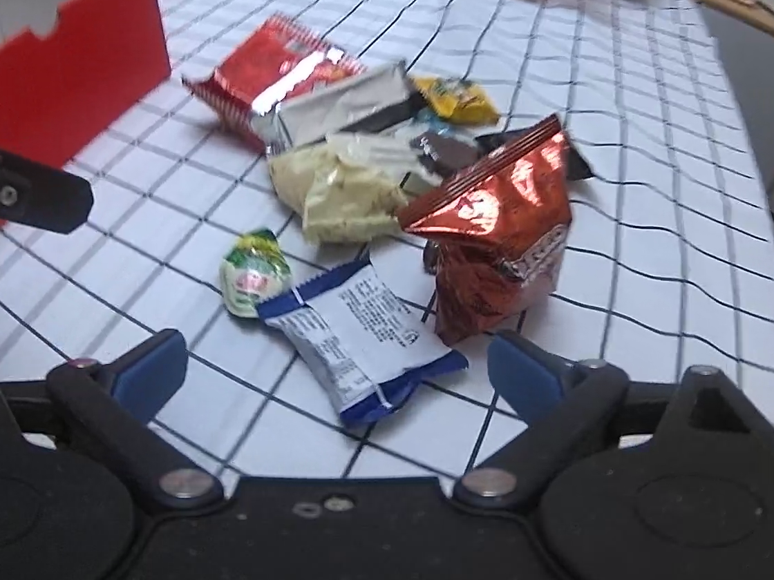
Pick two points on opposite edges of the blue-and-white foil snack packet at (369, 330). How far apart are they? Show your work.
Actual size: about 5.4 cm
Opposite edges: (314, 374), (404, 303)
Apparent size = sqrt((404 - 314)^2 + (374 - 303)^2) = 115 px
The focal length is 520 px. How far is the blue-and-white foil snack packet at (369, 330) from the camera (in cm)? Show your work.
Depth = focal length * actual size / apparent size = 520 * 5.4 / 115 = 24.4 cm
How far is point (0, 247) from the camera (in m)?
0.28
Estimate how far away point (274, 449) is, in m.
0.20
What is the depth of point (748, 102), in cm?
64.7
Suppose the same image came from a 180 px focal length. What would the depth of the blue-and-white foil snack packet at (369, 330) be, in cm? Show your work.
Depth = focal length * actual size / apparent size = 180 * 5.4 / 115 = 8.5 cm
